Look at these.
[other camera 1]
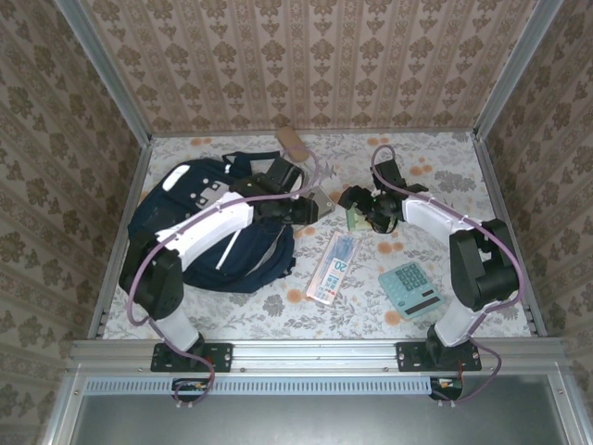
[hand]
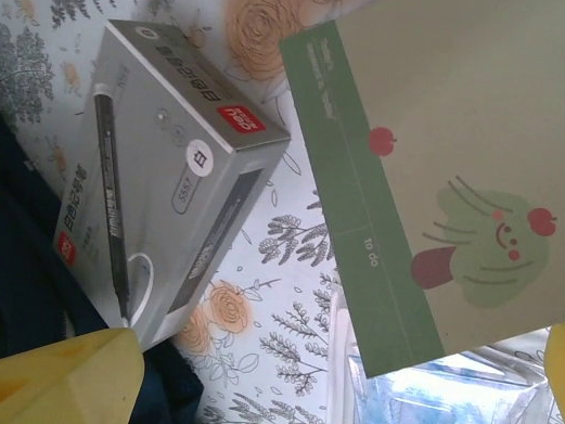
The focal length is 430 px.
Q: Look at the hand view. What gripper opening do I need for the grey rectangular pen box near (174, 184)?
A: about 0.089 m
